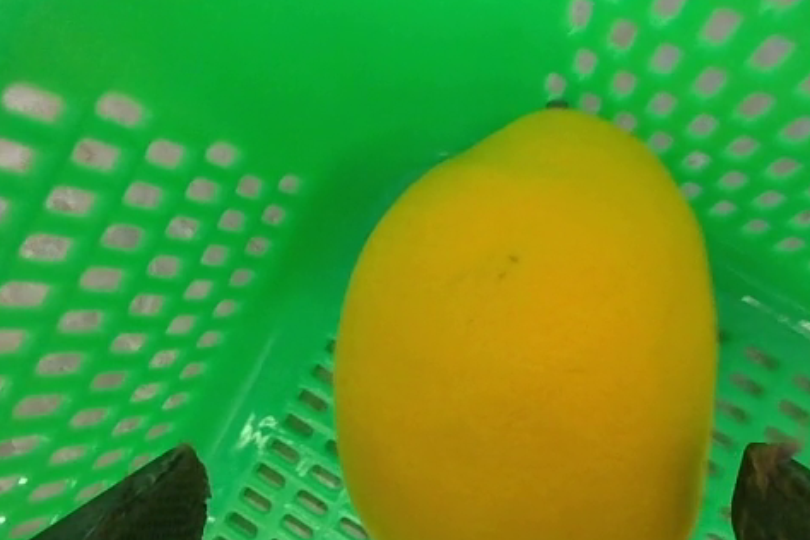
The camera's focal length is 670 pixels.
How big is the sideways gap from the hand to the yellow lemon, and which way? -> Right: 0.7 cm
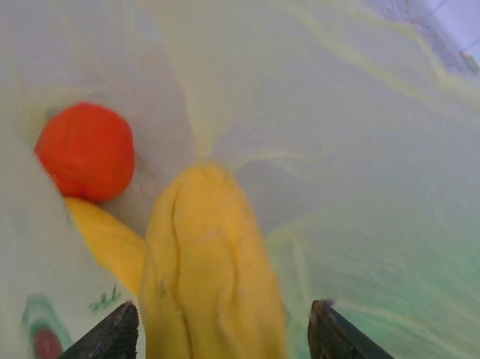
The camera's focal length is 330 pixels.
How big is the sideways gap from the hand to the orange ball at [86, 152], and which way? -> Left: 9.7 cm
